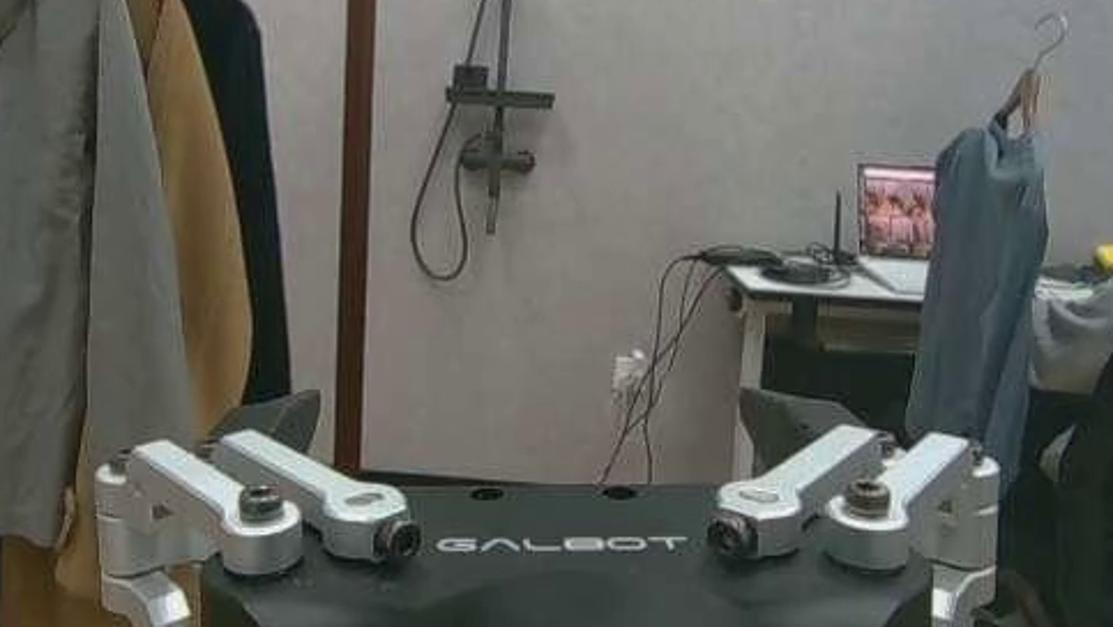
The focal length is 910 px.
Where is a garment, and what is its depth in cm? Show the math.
Location: (971, 381)
Edges: (927, 297), (1028, 309)
Size in pixels = √((1028 - 927)² + (309 - 297)²) = 102 px
True size ≈ 15.1 cm
Depth = focal length · true size / size in pixels = 910 · 15.1 / 102 = 134.7 cm
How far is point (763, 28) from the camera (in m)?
2.369
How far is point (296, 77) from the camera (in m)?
2.462
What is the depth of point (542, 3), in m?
2.401
